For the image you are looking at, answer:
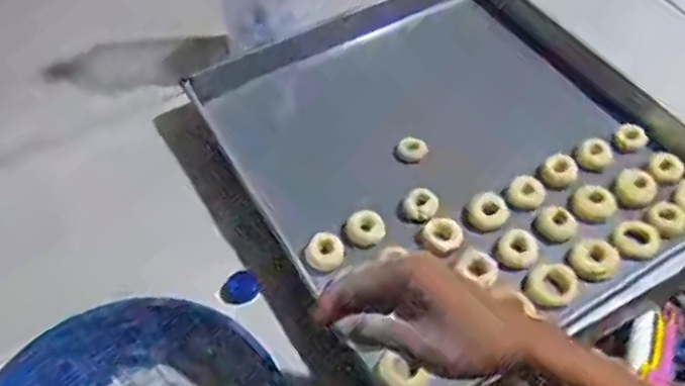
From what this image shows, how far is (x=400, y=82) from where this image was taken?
0.716 metres

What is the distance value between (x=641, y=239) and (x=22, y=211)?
71.0 cm

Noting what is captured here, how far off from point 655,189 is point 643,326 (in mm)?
182

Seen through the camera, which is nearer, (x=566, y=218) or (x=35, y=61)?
(x=566, y=218)

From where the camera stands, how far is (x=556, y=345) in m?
0.417

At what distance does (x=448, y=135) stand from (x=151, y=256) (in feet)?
1.337

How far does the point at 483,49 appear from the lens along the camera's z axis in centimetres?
72.6

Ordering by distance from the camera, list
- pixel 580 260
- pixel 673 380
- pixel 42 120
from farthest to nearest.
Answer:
pixel 42 120, pixel 673 380, pixel 580 260

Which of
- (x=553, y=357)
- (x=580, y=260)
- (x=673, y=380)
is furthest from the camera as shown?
(x=673, y=380)

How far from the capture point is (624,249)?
62.9cm

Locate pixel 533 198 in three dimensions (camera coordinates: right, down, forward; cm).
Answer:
(20.6, 0.6, 66.4)

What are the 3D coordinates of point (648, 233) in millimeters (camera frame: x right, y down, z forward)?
(318, 43, 641)

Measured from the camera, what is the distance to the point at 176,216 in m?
0.818

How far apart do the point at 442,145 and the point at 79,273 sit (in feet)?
1.548

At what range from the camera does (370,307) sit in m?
0.448

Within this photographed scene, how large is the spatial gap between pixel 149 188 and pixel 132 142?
63 mm

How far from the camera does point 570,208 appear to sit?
2.194 feet

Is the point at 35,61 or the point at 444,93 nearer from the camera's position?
the point at 444,93

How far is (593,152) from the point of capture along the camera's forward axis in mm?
693

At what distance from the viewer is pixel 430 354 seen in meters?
0.408

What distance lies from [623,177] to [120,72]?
634 mm

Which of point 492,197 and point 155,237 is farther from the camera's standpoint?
point 155,237

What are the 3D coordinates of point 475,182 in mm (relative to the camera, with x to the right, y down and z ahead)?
(156, -12, 726)
